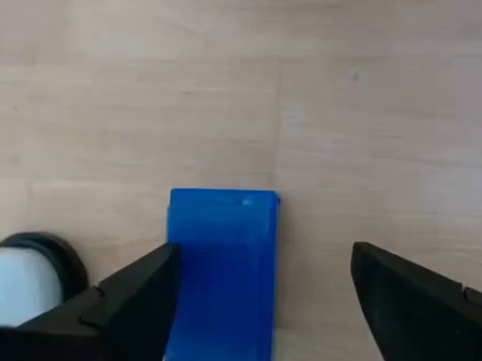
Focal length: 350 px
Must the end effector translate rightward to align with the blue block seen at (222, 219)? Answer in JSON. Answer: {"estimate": false}
